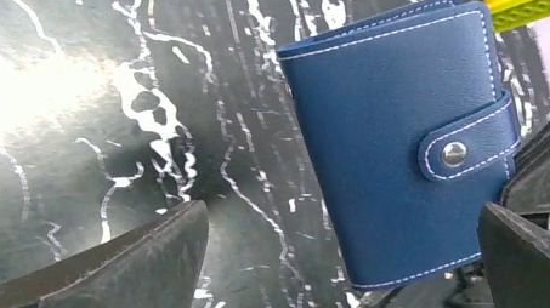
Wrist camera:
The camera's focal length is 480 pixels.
Input: Would the card holder located at [409, 125] turn out too wide for fingers spreading to 10 cm? Write 1 for yes and 0 for no.
Output: 0
Input: If the camera stays put, does the card holder located at [409, 125] need to go right or left to end up horizontally centred?
Output: left
